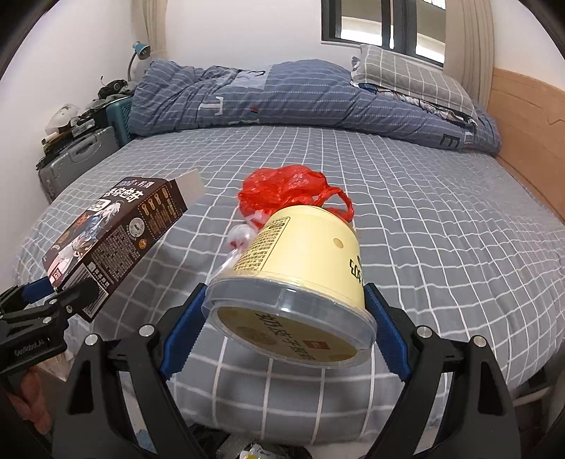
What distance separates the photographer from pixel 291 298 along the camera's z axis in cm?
6.8

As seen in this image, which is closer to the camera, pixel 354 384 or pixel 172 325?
pixel 172 325

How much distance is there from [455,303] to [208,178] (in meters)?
0.534

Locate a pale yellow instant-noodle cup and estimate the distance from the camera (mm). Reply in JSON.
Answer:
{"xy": [300, 275], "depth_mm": 78}

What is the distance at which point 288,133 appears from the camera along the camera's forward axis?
2.520ft

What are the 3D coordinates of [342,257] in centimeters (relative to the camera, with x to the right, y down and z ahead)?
(2.5, 1.2, 9.6)

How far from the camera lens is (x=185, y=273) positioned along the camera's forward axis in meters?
0.266

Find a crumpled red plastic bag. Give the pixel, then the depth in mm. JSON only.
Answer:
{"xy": [290, 190], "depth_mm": 302}

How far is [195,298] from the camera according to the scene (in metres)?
0.087

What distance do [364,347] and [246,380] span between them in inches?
5.71

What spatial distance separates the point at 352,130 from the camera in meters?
0.834

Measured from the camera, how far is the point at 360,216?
14.04 inches

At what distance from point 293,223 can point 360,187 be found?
14.86 inches

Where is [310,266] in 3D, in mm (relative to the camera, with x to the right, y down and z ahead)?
(9, 14, 83)

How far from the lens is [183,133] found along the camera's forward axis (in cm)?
84.3

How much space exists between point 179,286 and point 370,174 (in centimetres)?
48.0

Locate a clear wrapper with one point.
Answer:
(240, 236)

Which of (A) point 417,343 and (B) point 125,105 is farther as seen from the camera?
(B) point 125,105

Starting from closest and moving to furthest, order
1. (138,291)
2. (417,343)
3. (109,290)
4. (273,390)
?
(417,343), (109,290), (273,390), (138,291)

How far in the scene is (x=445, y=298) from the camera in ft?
0.741
